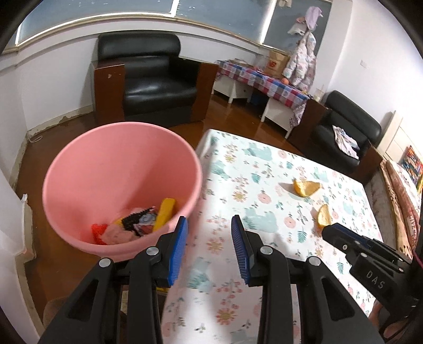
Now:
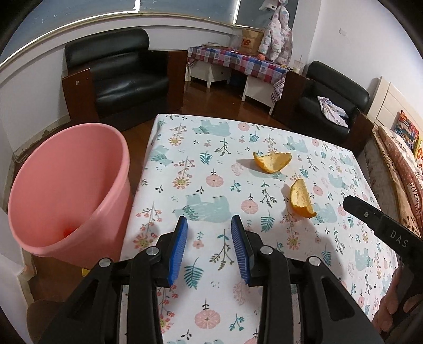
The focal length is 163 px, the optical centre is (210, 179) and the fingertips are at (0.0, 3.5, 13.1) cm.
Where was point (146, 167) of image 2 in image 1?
[209, 178]
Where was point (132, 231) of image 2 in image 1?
[205, 235]
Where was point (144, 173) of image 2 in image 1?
[208, 183]
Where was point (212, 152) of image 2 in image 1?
[260, 173]
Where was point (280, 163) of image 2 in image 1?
[310, 190]
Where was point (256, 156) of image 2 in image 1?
[295, 182]
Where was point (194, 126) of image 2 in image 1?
[243, 147]
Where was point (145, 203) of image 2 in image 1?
[213, 210]
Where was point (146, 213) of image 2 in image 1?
[215, 220]
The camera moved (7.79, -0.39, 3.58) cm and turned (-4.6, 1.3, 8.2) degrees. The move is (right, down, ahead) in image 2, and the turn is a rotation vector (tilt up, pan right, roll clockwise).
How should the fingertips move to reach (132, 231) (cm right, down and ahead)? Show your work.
Same point in image 1: (205, 235)
Lens distortion: too large to triangulate
Depth ≈ 14.8 cm
Right of the camera ≈ -8.1 cm
Down from the camera ≈ 5.4 cm
Offset = (right, down, depth) - fingertips = (-8.1, 5.4, 14.8) - (0.0, 3.5, 13.1) = (-8.1, 1.9, 1.7) cm
Is that point where the fingertips would close? no
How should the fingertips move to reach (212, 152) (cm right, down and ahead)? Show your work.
Same point in image 1: (260, 173)
Lens distortion: small
Without the rotation = (260, 173) rotated by (4.6, -1.3, -8.2) degrees = (254, 153)
Parallax in x = 254 - 212 = 42 px
Pixels from centre = 254 - 210 = 44 px
Depth = (focal length · move right - pixels from centre · move ahead) / parallax = (163 · 7.79 - 44 · 3.58) / 42 = (1269.77 - 157.52) / 42 = 1112.25 / 42 = 26.5 cm
Right of the camera = (x - centre x) · depth / focal length = (212 - 210) · 26.5 / 163 = 0.3 cm
Down from the camera = (y - centre y) · depth / focal length = (152 - 179) · 26.5 / 163 = -4.4 cm
Offset = (right, down, depth) - fingertips = (0.3, -4.4, 26.5) - (0.0, 3.5, 13.1) = (0.3, -7.9, 13.4) cm
Is that point where the fingertips would close? no
